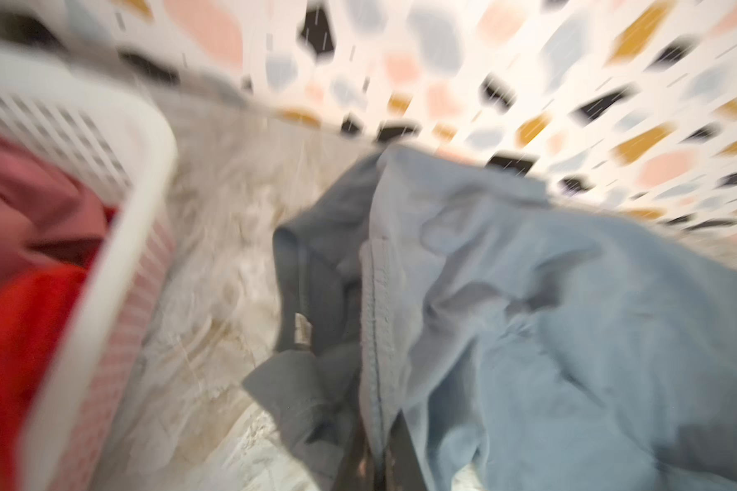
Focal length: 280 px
Question: remaining end effector advance to the white basket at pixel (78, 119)? [millimeters] Number only.
Answer: 108

Question: How should I move — left/right, up/down — so the gripper aims at the white basket? [millimeters]
Answer: left by 163, up by 84

Question: How far are the gripper fingertips from the cloth at pixel (561, 352)? [millimeters] Number only.
Answer: 269

